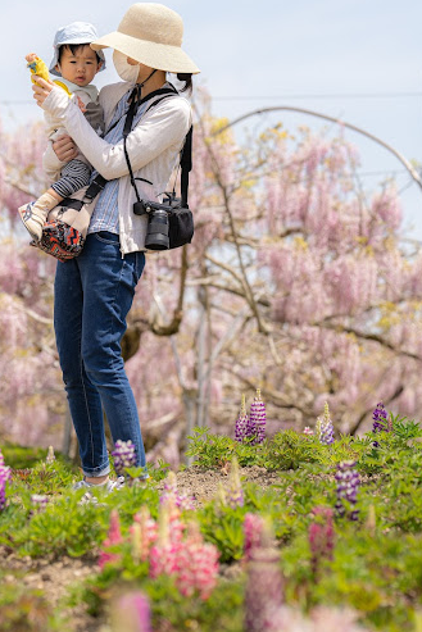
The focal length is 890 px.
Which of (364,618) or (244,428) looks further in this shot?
(244,428)

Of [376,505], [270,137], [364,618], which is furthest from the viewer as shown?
[270,137]

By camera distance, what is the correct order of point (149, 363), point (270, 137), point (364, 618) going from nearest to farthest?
point (364, 618), point (270, 137), point (149, 363)

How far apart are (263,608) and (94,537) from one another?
4.11ft

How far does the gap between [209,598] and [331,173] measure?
46.4 feet

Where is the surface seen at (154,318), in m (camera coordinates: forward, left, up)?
(14.05, 0.89, -0.04)

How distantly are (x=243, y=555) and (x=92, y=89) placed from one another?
2.79 metres

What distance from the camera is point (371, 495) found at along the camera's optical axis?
4.26m

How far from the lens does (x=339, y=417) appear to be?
1801 centimetres

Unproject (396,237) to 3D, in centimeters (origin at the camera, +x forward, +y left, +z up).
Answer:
(1704, -351, 147)

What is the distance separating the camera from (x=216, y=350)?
16.3 meters

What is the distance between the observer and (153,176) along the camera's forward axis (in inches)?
190

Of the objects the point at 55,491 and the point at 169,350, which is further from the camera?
the point at 169,350

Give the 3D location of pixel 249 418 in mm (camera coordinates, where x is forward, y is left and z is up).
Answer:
(5999, -260, -694)

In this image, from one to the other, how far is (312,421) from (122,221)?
12625 millimetres

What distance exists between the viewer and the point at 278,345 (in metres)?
18.7

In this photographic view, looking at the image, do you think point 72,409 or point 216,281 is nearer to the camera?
point 72,409

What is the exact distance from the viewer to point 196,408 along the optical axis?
16511 mm

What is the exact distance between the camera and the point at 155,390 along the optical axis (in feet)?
64.1

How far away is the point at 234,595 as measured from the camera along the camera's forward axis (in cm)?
299

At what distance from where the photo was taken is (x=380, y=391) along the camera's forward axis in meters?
19.2

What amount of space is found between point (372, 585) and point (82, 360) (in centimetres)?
224

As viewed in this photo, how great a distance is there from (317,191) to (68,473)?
39.2 feet
